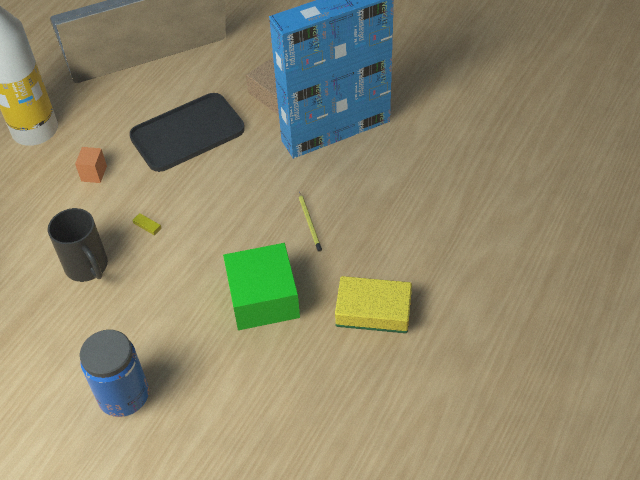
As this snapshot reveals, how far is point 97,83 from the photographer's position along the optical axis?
6.078ft

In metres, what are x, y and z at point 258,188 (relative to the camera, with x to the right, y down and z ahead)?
(-0.109, -0.091, 1.670)

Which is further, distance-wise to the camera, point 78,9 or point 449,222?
point 78,9

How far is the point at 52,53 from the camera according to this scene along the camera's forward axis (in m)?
1.912

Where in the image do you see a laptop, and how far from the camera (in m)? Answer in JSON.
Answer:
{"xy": [134, 33], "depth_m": 1.779}

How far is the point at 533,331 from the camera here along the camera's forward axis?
1.469m

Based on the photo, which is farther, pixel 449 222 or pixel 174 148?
pixel 174 148

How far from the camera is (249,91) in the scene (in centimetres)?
181.1

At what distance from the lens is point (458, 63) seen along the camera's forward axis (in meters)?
1.850

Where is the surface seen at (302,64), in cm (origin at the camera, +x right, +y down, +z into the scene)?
(-2.9, -28.8, 155.0)

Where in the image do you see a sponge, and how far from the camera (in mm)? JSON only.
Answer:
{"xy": [373, 304], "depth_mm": 1466}

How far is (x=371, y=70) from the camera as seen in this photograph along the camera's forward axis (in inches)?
64.36

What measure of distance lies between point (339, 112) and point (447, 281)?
36.9 cm

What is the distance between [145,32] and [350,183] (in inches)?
19.63

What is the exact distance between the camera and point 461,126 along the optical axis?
5.725ft

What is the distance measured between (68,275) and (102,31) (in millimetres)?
476

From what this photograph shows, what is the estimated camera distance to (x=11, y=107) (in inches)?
66.09

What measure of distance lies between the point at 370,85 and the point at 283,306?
0.448 m

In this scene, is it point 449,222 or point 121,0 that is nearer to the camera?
point 449,222
